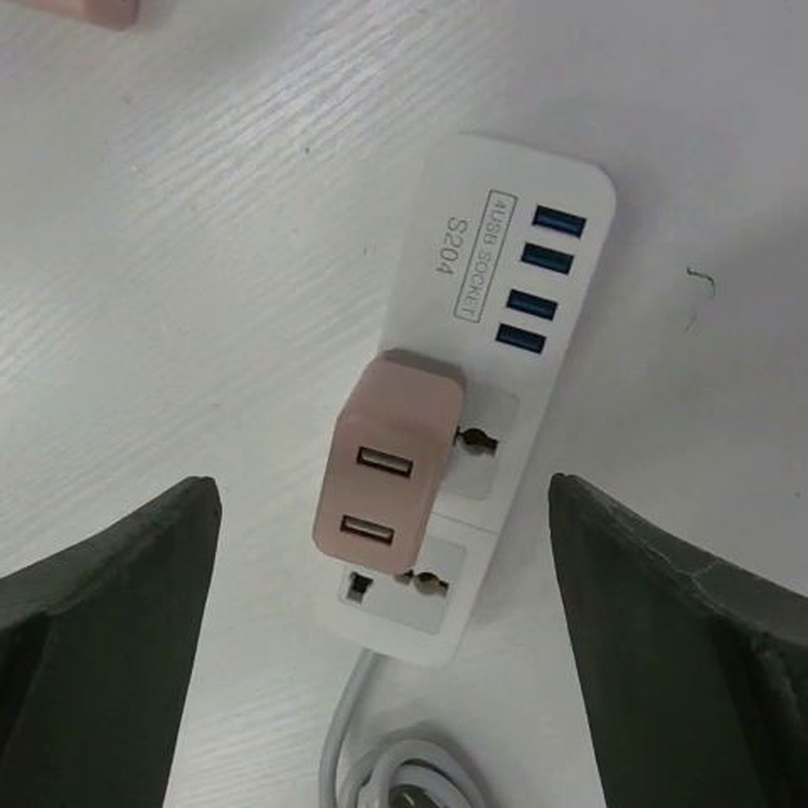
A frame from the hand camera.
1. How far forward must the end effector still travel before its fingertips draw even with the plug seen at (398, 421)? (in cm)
~1.6 cm.
